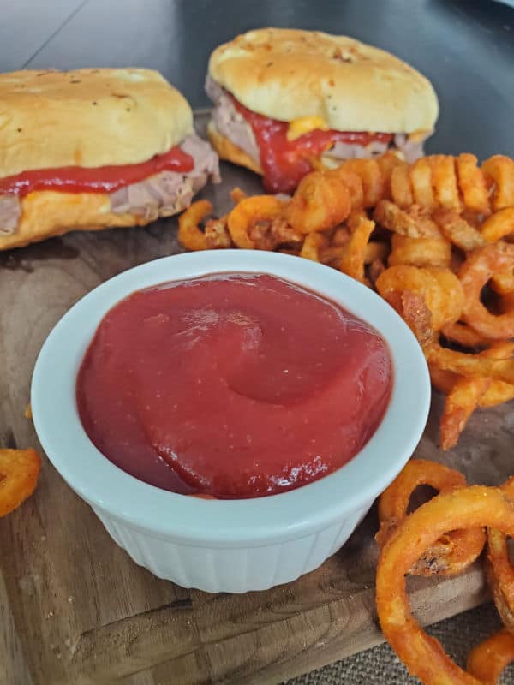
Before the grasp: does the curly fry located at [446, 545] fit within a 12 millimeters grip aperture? No.
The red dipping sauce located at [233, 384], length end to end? 73 millimeters.
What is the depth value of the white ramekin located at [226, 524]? 210 millimeters.
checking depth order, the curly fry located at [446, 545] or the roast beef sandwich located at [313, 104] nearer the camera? The curly fry.
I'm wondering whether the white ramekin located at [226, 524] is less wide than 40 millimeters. No.
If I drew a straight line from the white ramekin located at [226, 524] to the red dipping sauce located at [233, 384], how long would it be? 33 millimeters.
